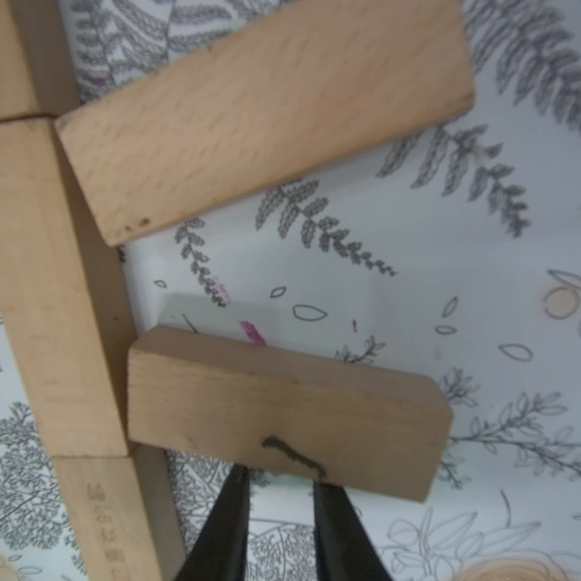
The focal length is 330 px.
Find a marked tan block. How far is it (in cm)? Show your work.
Position in the image: (342, 424)
Opposite edges: (129, 380), (446, 443)
Size in the image = √((446 − 129)² + (443 − 380)²) = 323 px
True size ≈ 7.5 cm
Depth = focal length × true size ÷ size in the image = 330 × 7.5 ÷ 323 = 7.7 cm
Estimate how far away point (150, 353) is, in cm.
7.6
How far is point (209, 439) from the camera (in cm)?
7.9
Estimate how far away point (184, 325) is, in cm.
8.9
